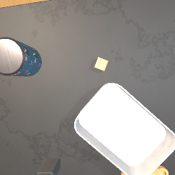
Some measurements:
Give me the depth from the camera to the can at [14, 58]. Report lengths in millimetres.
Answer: 378 millimetres
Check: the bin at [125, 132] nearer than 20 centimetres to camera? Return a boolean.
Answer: false
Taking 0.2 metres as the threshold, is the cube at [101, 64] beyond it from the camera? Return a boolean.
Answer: true
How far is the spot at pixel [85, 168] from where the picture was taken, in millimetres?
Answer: 490 millimetres
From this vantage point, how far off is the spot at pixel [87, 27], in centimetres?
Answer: 47.5 centimetres
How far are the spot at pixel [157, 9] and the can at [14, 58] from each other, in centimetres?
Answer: 34.8 centimetres
